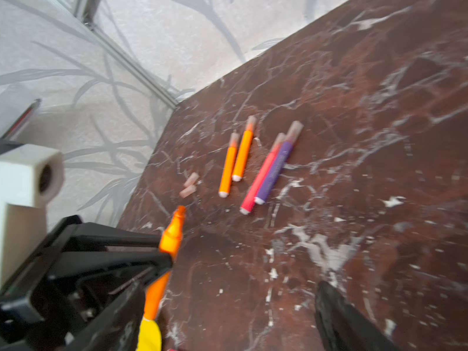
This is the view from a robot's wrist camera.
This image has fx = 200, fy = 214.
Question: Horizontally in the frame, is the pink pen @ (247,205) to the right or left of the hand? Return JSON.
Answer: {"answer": "right"}

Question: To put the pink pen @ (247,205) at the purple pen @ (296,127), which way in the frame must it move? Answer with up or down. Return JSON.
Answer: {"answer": "up"}

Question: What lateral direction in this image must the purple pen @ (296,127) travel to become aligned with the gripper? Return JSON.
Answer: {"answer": "left"}

